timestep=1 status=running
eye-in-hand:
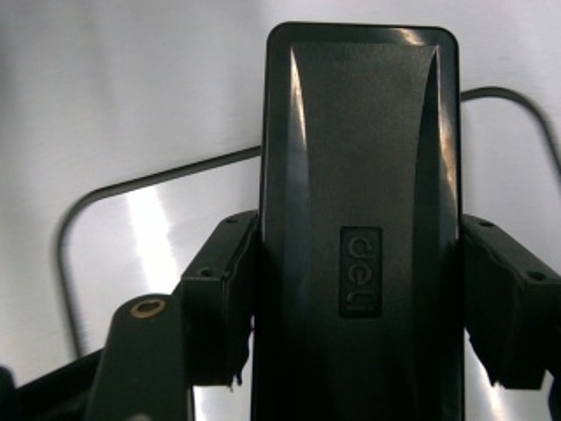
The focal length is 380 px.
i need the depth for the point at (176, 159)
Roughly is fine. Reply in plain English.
Somewhere near 0.13 meters.
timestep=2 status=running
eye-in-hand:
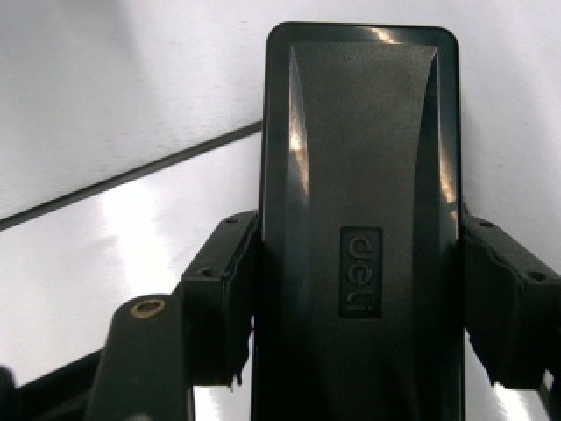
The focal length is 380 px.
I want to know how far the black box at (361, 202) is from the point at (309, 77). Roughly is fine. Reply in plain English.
Roughly 0.03 meters.
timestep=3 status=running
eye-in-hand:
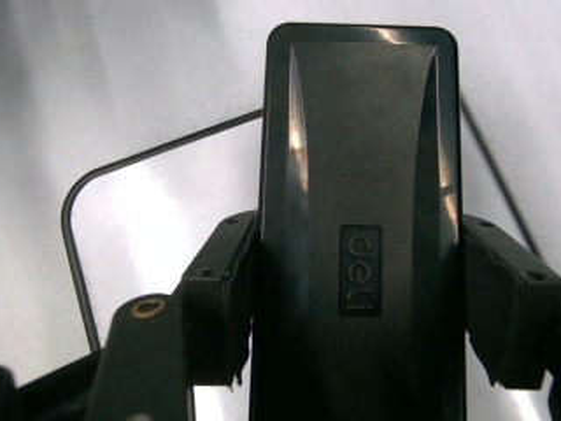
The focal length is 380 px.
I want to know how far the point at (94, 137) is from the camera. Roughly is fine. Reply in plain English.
It's roughly 0.16 meters from the lens.
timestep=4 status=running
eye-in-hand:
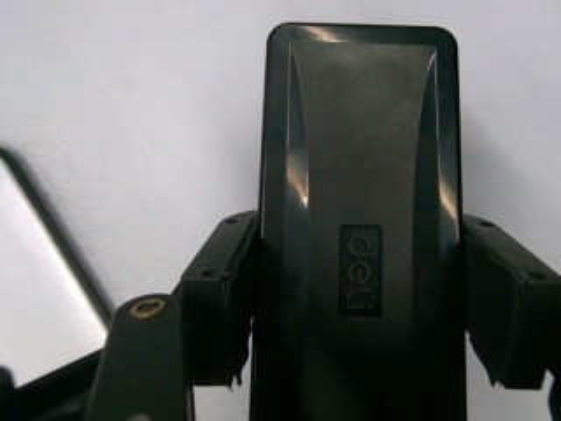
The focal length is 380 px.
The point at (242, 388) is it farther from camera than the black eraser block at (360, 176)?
yes
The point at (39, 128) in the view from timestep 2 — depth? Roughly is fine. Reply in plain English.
Somewhere near 0.13 meters.
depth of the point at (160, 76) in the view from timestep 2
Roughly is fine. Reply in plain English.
It's roughly 0.13 meters from the lens.
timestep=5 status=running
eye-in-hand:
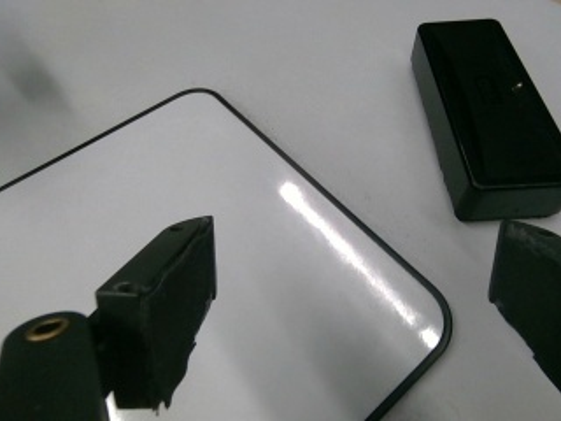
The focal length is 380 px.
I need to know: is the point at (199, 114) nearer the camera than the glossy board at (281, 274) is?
no
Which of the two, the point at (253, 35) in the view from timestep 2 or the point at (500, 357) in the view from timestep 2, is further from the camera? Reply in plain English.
The point at (253, 35) in the view from timestep 2, it's more distant.
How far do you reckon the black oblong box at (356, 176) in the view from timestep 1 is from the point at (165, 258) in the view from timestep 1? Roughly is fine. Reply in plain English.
roughly 0.07 meters
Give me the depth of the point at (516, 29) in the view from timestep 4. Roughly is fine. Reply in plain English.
0.16 meters from the camera.
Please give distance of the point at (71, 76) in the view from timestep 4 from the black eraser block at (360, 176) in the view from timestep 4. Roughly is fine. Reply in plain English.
Roughly 0.15 meters in a straight line.
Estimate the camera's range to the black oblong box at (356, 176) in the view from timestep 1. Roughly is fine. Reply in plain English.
I'd estimate 0.08 meters.
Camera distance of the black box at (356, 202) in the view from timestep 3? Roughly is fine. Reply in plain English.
It's roughly 0.08 meters from the lens.
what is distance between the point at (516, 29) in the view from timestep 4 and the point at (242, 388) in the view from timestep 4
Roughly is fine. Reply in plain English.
That's roughly 0.19 meters.
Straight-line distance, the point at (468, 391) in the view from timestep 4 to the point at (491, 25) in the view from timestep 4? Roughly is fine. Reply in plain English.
~0.15 meters
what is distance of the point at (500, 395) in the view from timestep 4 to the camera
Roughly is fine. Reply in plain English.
It's roughly 0.13 meters from the lens.
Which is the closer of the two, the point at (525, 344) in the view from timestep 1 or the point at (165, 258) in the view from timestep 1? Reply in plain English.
The point at (525, 344) in the view from timestep 1 is closer to the camera.
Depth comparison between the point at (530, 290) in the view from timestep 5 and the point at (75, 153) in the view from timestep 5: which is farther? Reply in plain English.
Farther: the point at (75, 153) in the view from timestep 5
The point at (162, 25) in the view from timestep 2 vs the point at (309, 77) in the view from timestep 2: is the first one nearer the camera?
no
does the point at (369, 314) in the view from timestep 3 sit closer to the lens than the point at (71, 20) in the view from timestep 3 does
yes
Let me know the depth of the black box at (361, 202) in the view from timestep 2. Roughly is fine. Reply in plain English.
Roughly 0.08 meters from the viewpoint.
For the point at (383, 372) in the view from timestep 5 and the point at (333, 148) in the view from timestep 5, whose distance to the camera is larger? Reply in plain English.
I'd go with the point at (333, 148) in the view from timestep 5.
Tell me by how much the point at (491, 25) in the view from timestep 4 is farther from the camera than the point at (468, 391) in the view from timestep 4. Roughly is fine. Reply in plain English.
0.03 meters more distance.
